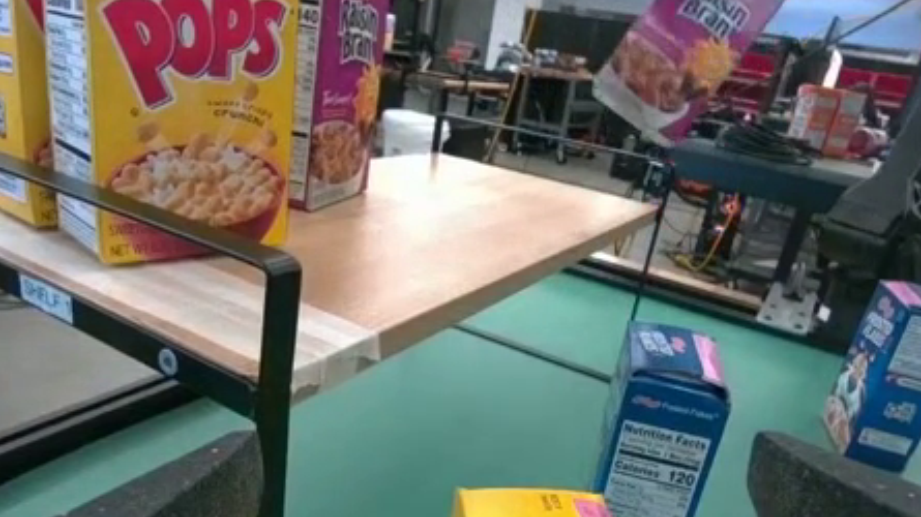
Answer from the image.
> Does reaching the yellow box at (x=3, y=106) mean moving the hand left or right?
From what I can see, left.
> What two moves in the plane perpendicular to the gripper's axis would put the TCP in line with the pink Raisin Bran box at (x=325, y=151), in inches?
Shift 2.8 inches to the left and 1.3 inches up.
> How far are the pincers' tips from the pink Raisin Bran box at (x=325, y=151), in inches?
10.1 inches.
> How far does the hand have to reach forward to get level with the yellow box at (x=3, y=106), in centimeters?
It's 15.8 centimeters.
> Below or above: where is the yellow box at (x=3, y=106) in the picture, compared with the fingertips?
In the picture, the yellow box at (x=3, y=106) is above the fingertips.
